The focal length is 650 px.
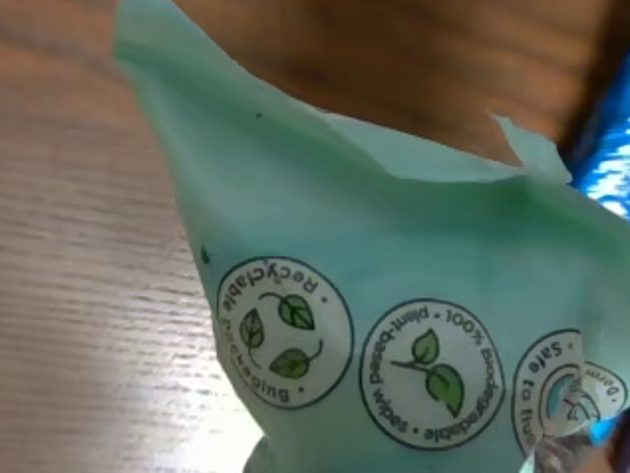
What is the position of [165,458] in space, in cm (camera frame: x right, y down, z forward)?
(-4.7, 7.1, 21.6)

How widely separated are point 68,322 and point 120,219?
35 millimetres

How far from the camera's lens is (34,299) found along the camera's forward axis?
194mm

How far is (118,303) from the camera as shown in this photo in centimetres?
19.6

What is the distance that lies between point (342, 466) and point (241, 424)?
5.80 inches

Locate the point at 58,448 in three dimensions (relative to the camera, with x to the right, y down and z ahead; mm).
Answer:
(-78, 65, 211)

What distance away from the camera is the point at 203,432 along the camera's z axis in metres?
0.214

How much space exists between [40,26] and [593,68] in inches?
5.89

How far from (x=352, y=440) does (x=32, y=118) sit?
0.139m

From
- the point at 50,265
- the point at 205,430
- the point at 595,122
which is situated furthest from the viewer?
the point at 205,430

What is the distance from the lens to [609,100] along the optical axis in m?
0.162

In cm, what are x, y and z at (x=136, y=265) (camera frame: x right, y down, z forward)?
(-5.0, 0.8, 19.2)

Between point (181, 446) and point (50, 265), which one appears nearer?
point (50, 265)

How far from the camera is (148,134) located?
0.180m

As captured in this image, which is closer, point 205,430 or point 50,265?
point 50,265

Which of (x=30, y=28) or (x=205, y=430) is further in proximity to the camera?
(x=205, y=430)

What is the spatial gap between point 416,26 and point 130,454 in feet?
0.518

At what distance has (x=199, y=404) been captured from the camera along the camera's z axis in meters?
0.210

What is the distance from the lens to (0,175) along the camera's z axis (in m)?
0.181

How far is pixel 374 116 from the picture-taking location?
182 mm

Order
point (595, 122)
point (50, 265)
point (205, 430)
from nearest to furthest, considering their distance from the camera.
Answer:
point (595, 122)
point (50, 265)
point (205, 430)

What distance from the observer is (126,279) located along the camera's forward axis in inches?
7.62

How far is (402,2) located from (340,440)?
5.20 inches
